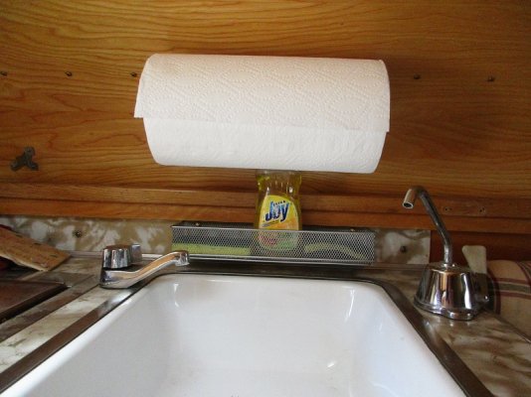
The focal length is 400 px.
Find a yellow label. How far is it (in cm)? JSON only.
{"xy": [277, 213], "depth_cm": 50.0}
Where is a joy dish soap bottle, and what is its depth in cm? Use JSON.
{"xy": [278, 207], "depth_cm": 50.1}
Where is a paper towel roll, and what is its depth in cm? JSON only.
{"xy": [265, 112], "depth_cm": 42.9}
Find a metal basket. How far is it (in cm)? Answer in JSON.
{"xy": [275, 243], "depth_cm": 50.0}
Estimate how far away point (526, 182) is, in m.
0.542
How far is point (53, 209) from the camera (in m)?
0.555
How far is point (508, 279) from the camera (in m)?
0.473
